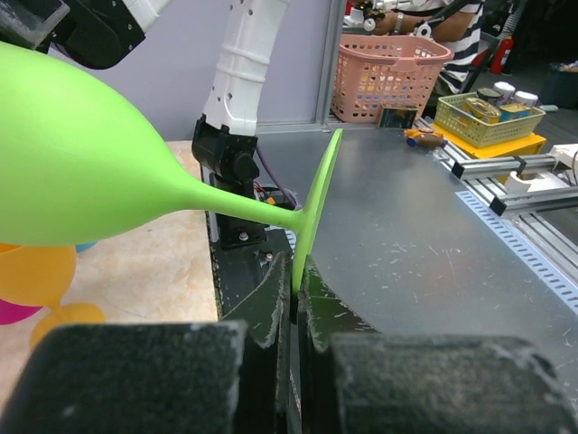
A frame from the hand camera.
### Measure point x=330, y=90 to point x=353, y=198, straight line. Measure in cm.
31.7 cm

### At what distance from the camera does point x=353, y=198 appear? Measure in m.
0.640 m

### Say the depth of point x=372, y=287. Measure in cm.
48.1 cm

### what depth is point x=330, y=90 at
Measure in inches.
32.3 in

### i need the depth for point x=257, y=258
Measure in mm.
506 mm

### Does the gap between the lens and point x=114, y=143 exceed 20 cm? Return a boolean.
False

